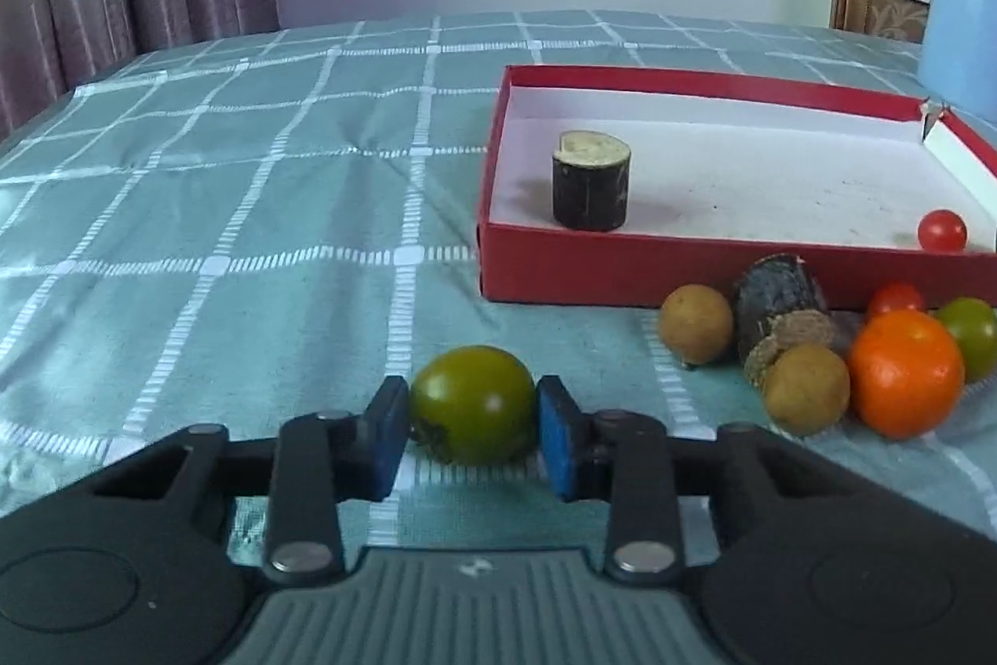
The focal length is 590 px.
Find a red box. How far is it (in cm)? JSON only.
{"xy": [746, 169], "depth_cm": 29.7}
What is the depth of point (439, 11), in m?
1.174
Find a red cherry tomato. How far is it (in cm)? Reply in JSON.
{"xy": [898, 294], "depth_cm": 18.0}
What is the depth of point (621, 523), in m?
0.068
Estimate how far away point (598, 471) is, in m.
0.096
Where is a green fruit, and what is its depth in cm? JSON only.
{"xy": [471, 400], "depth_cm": 14.0}
